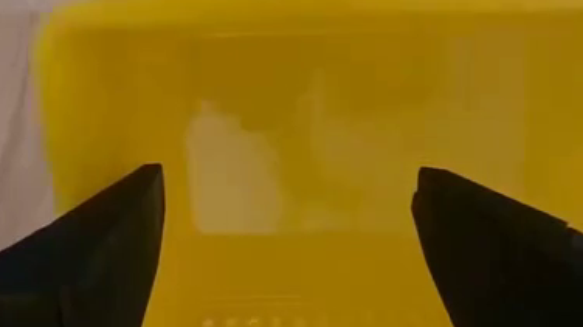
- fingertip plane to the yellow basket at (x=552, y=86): 51 mm
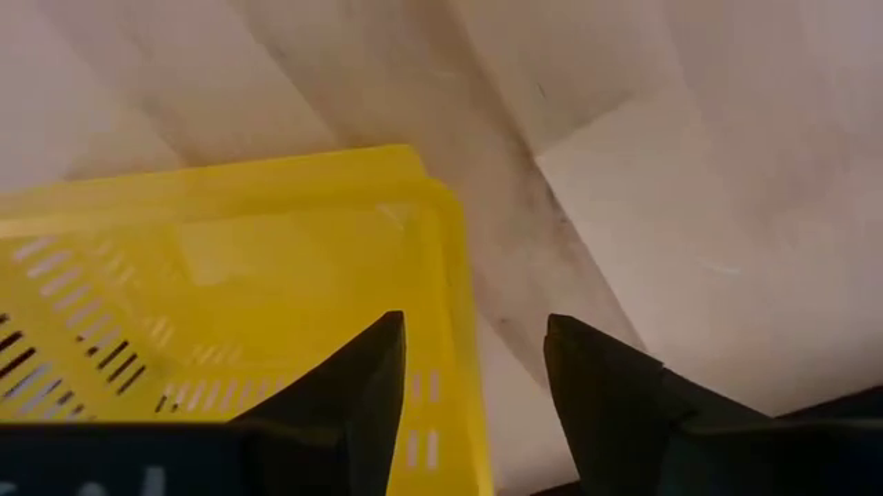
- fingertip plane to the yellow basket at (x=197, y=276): 46 mm
